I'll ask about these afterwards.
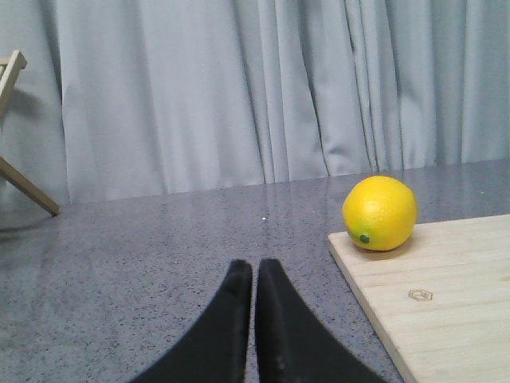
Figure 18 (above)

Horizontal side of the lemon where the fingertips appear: left
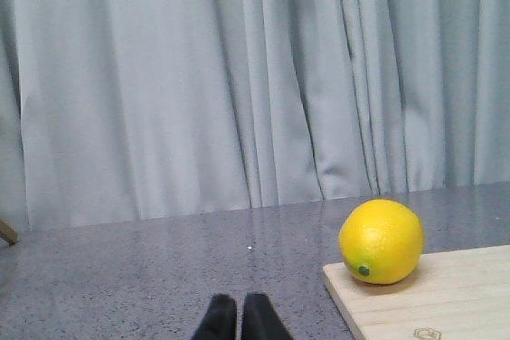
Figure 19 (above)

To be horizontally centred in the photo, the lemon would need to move left.
